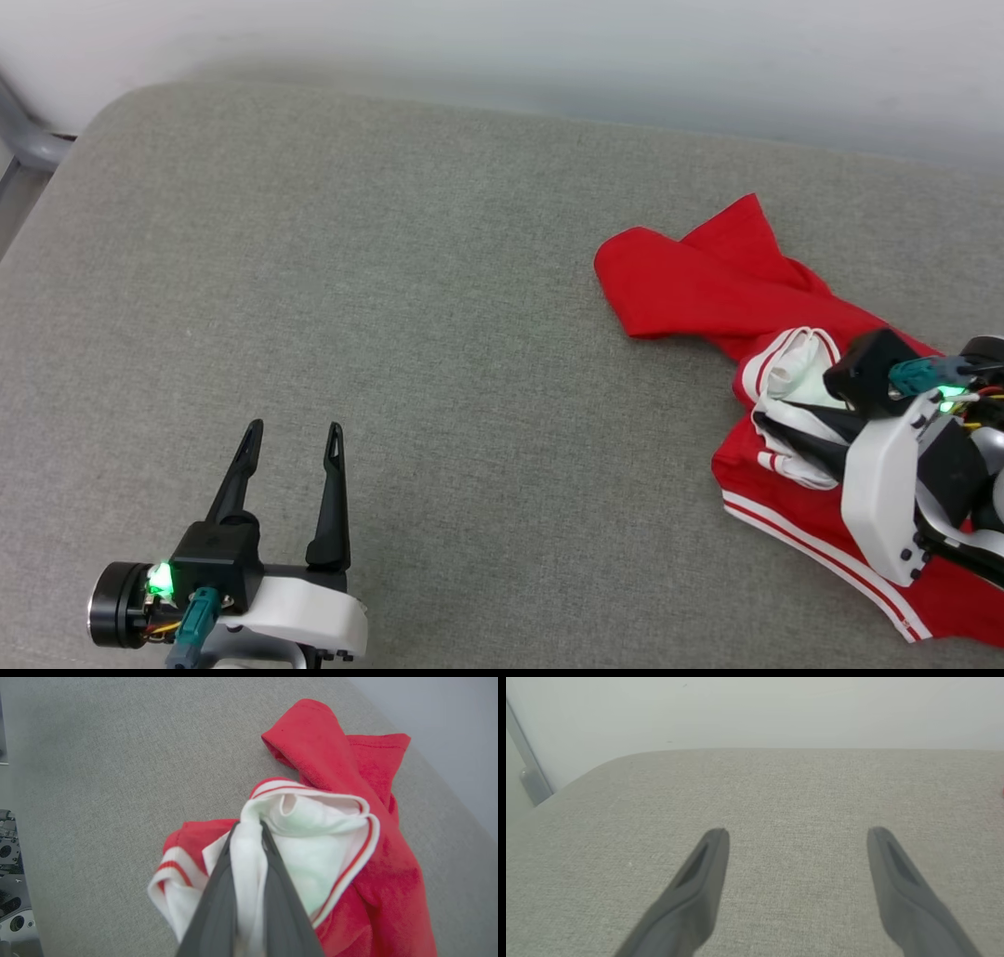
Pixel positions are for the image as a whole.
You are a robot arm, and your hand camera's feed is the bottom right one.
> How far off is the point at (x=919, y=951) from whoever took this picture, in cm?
6.6 centimeters
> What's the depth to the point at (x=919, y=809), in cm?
30.0 centimeters
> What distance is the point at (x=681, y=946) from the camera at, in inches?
3.0 inches
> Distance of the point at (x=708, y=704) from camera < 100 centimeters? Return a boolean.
true
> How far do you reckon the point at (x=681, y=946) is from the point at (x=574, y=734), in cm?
84.3 centimeters
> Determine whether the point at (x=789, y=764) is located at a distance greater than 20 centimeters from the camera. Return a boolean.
true
